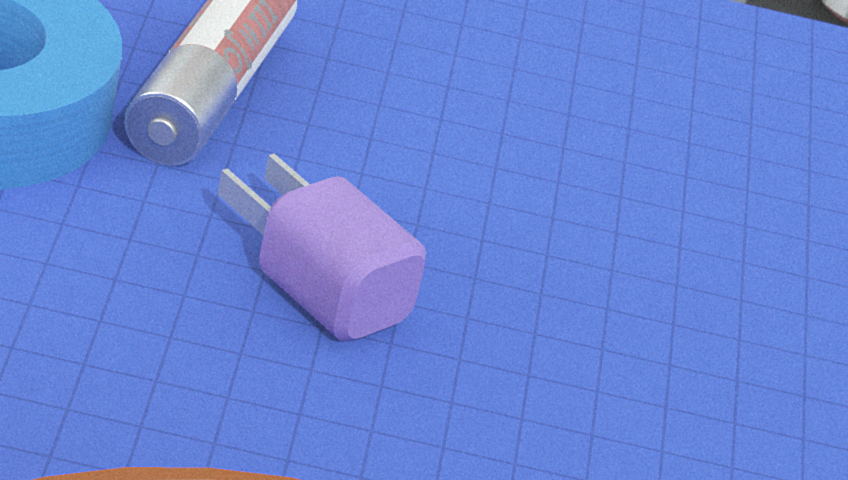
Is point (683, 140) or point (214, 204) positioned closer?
point (214, 204)

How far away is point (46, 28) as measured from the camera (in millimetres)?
619

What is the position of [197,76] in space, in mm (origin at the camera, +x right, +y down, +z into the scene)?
(-49, -36, 618)

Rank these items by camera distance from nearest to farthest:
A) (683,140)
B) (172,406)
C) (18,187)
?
(172,406)
(18,187)
(683,140)

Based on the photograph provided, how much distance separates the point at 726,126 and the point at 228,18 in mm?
124

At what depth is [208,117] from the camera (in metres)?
0.61

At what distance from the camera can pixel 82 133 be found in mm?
607

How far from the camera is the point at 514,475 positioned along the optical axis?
0.56 m

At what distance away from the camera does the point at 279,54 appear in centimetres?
66.5

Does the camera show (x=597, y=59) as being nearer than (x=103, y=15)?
No

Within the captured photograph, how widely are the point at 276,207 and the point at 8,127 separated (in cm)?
6.0

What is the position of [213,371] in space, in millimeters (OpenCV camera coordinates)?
(-42, 26, 566)

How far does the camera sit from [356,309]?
1.883 feet

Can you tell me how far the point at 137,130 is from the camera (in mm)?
616

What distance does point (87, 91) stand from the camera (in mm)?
603

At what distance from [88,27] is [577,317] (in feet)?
0.41
